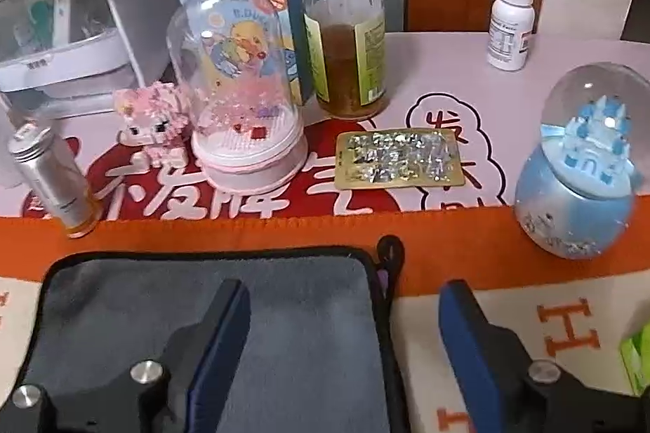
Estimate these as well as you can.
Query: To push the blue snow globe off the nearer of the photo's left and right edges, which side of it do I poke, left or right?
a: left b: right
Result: a
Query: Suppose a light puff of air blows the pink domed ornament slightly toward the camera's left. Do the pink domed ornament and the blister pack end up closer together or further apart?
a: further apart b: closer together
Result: a
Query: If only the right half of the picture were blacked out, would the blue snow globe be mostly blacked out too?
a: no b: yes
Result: b
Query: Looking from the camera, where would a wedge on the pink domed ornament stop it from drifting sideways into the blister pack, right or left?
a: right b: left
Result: a
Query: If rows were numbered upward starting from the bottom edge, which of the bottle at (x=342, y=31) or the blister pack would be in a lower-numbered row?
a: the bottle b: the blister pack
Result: b
